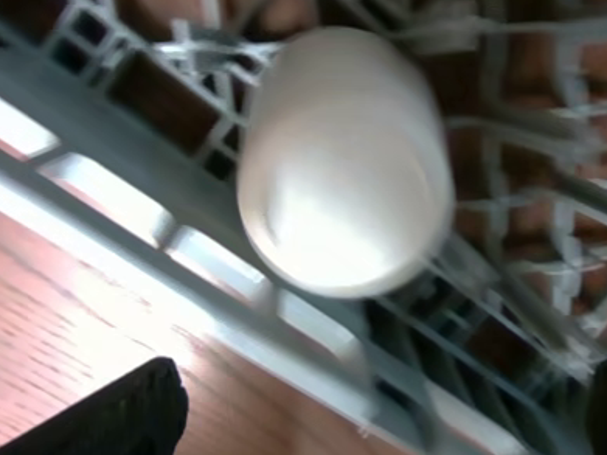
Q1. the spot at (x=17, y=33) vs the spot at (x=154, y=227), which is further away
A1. The spot at (x=17, y=33), it's more distant.

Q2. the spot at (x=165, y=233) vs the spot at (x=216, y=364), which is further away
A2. The spot at (x=216, y=364), it's more distant.

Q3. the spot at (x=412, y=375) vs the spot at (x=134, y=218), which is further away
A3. The spot at (x=412, y=375), it's more distant.

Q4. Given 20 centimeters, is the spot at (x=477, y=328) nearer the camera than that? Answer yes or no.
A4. no

